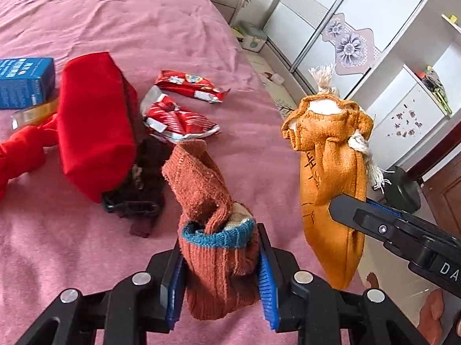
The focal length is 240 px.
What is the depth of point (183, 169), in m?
0.099
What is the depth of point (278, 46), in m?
1.769
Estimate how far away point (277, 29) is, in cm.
175.3
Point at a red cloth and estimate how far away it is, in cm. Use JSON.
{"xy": [98, 101], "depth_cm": 20.2}
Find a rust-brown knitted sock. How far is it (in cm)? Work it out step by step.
Position in the image: (217, 229)
Endpoints: (178, 234), (254, 220)
Span in pixels = sqrt((254 - 178)**2 + (234 - 220)**2) = 77 px
True span ~ 2.9 cm
Distance = focal length * true span / span in pixels = 240 * 2.9 / 77 = 9.0 cm
